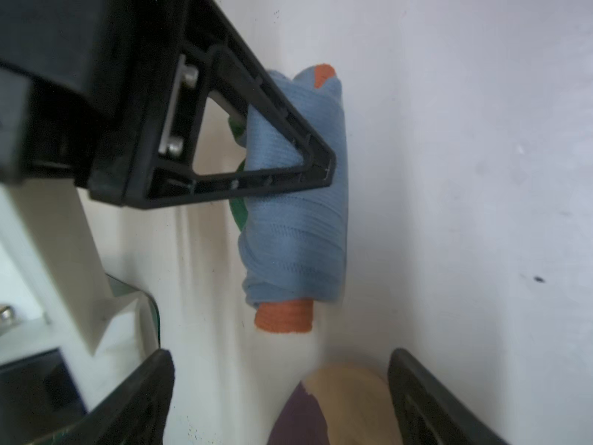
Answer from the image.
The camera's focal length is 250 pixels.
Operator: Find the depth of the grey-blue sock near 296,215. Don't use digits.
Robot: ten centimetres
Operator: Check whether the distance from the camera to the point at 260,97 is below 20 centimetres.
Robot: yep
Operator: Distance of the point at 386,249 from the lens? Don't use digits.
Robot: thirteen centimetres
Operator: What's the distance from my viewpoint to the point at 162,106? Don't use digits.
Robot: six centimetres
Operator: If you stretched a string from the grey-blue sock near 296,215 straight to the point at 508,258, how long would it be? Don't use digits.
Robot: eight centimetres
